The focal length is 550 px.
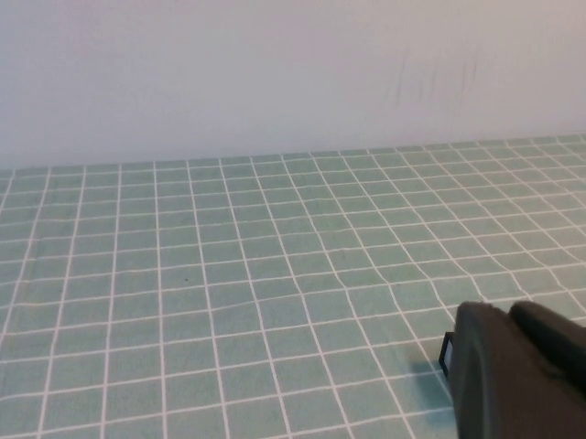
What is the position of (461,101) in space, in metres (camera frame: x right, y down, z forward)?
(0.271, -0.197, 0.876)

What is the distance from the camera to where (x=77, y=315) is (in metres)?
0.54

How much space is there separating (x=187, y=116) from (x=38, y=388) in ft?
1.44

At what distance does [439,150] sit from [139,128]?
463 mm

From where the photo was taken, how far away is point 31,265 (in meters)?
0.60

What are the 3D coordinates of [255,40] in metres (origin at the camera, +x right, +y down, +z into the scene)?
(-0.045, -0.249, 0.741)

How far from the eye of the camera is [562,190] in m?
0.79

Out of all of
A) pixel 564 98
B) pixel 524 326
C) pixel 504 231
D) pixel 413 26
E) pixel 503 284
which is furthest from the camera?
pixel 564 98

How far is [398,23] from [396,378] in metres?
0.51

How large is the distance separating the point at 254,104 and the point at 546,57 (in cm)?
46.0

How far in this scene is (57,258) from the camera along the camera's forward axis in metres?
0.61

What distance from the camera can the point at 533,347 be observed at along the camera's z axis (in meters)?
0.09

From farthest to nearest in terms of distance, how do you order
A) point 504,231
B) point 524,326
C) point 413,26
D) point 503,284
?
point 413,26
point 504,231
point 503,284
point 524,326

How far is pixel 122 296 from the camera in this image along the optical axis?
56.4cm

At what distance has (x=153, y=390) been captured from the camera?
46.8 cm

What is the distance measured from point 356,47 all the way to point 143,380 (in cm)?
53.7

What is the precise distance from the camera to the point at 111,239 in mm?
647

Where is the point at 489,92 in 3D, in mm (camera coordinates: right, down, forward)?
(315, -211, 878)

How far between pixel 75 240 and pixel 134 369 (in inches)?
8.69

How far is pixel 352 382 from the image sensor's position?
0.48m

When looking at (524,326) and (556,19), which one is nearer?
(524,326)

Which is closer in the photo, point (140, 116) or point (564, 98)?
point (140, 116)

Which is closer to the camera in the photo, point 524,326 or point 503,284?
point 524,326
